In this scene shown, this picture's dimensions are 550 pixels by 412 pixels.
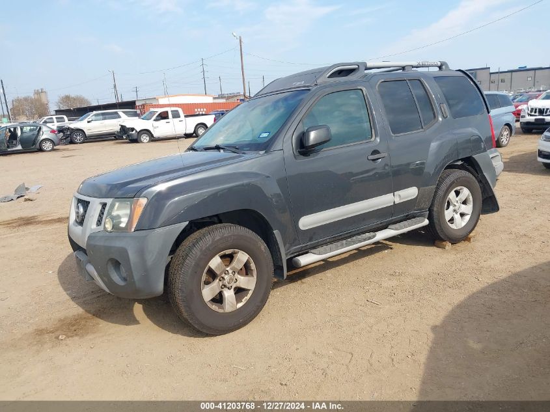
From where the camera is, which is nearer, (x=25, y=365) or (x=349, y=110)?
(x=25, y=365)

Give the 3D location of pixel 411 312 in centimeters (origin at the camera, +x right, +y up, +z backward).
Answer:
(115, -90, -361)

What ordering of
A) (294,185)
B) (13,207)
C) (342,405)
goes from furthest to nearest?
1. (13,207)
2. (294,185)
3. (342,405)

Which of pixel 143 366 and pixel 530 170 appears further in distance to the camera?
pixel 530 170

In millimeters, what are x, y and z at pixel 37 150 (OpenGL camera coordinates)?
(-12204, 2842, -21984)

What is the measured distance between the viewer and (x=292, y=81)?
4.53 m

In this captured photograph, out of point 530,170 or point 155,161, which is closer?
point 155,161

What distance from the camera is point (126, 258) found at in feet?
10.0

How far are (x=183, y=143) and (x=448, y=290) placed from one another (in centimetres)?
2122

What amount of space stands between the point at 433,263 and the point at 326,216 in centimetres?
151

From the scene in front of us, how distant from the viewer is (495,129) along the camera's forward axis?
495 inches

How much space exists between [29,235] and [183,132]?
1850 cm

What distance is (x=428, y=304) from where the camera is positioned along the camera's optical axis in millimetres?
3721

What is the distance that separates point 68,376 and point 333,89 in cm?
326

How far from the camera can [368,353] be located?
3.08m

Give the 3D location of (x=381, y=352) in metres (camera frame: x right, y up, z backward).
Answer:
(0.77, -1.05, -3.08)

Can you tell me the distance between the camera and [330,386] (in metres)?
2.75

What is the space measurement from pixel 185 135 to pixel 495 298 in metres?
23.1

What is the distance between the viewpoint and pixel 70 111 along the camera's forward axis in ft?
192

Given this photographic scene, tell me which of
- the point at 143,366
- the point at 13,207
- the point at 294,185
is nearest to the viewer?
the point at 143,366

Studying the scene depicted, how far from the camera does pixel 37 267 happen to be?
520 centimetres

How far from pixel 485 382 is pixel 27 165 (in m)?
17.4

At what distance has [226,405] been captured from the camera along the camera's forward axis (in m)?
2.65
